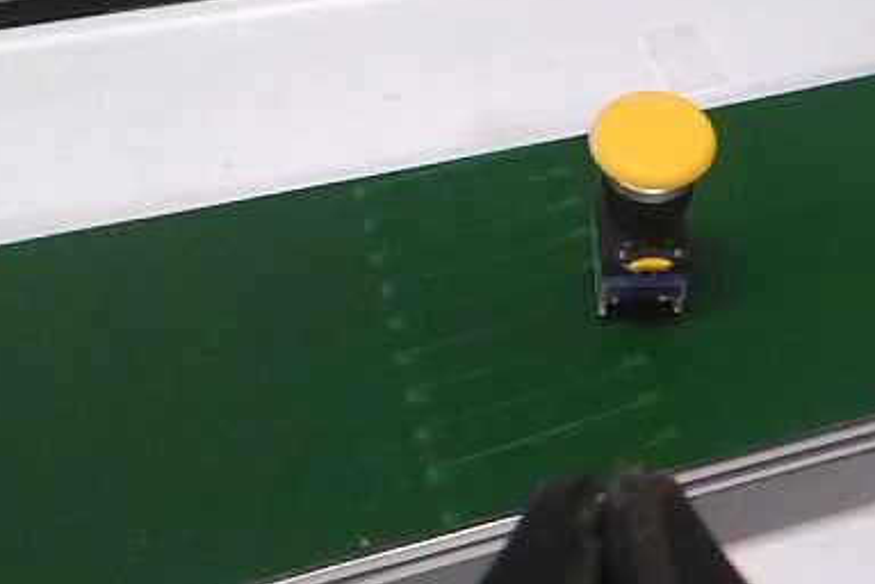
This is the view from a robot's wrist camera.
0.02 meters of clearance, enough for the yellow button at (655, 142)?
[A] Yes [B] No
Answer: B
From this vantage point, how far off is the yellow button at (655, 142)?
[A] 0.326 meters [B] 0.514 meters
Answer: A
